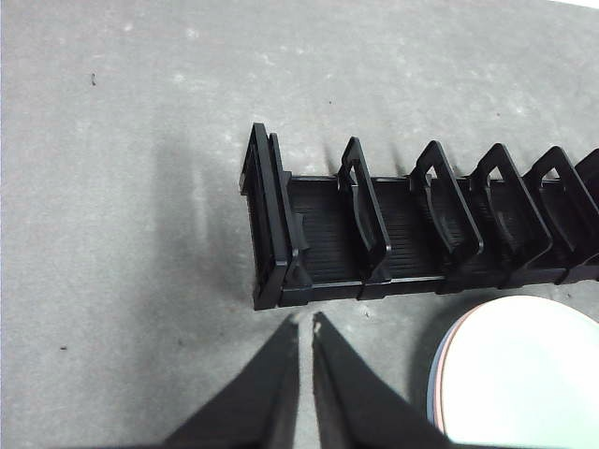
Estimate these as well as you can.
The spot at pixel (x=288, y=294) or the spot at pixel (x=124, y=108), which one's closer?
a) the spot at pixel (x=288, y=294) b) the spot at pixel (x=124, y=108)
a
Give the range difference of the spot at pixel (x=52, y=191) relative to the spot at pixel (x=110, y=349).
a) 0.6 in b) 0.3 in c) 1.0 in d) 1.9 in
d
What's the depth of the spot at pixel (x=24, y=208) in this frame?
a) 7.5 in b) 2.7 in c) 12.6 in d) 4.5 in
c
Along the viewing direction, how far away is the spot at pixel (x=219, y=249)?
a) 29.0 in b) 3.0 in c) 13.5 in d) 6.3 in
c
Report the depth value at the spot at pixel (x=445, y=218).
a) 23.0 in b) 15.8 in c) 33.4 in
b
